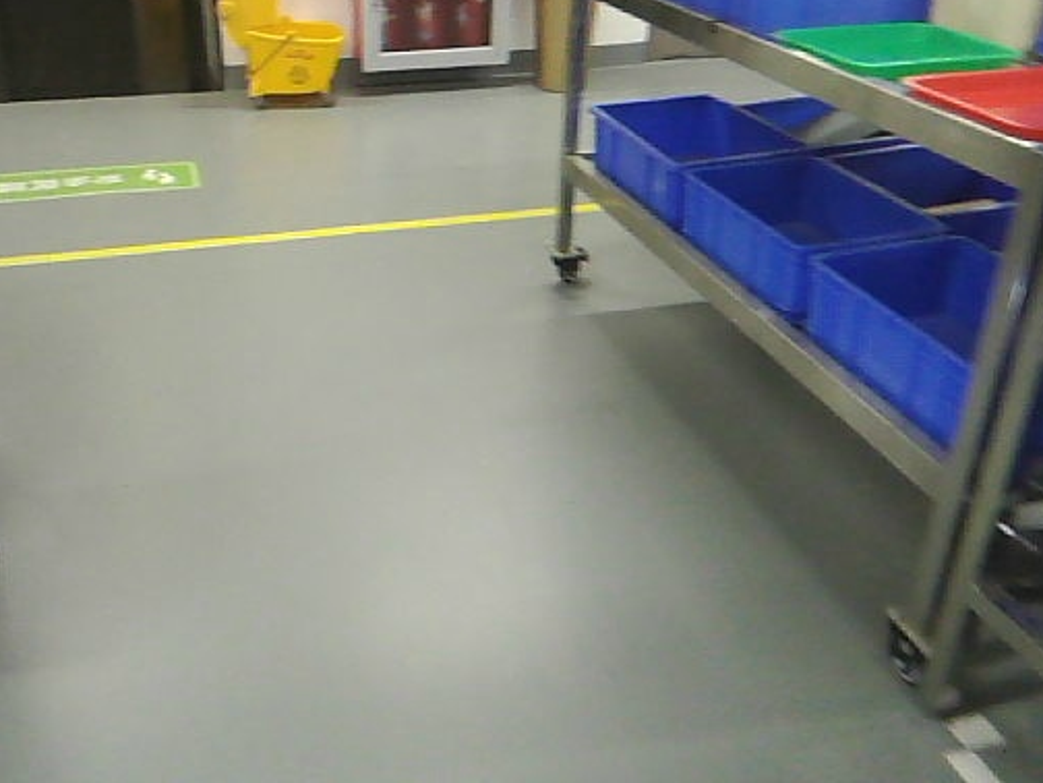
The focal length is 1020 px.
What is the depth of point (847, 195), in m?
2.125
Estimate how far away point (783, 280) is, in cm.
190.6
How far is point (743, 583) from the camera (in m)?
1.873
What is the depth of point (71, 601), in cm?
180.4
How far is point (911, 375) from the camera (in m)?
1.601
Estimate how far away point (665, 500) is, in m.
2.078
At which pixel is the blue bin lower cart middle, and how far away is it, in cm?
(783, 212), 228.0 cm
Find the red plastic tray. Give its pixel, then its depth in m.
(990, 94), 1.566 m
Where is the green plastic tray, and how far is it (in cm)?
(919, 46), 185.3 cm
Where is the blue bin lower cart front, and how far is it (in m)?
(911, 332), 1.600 m
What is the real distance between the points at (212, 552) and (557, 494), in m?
0.698
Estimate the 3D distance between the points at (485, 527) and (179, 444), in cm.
72.1
